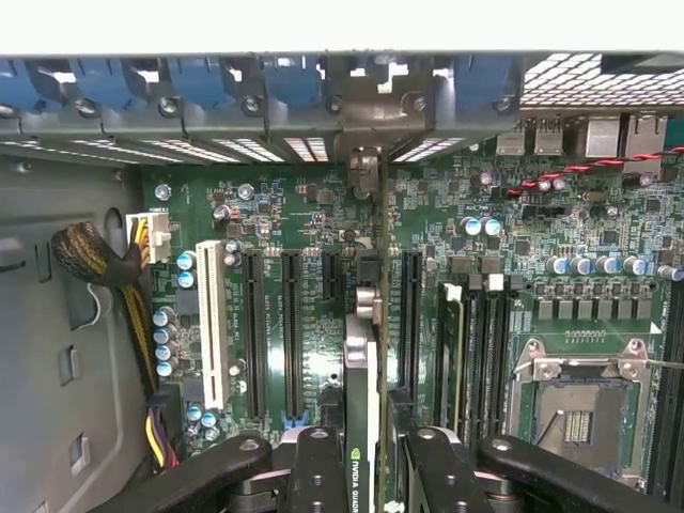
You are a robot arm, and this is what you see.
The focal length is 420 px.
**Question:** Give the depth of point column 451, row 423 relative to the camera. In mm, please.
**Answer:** 225

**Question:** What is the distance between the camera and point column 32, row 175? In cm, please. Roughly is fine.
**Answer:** 15

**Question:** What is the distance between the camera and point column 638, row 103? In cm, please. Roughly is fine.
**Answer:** 17

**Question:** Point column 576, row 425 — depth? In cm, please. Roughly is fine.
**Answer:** 23

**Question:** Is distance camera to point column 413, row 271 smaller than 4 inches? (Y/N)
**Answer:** N.

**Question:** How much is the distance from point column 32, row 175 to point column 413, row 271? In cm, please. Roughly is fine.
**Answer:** 16

